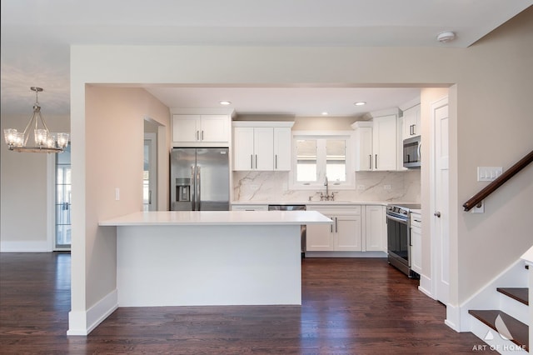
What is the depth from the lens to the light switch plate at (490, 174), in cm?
264.5
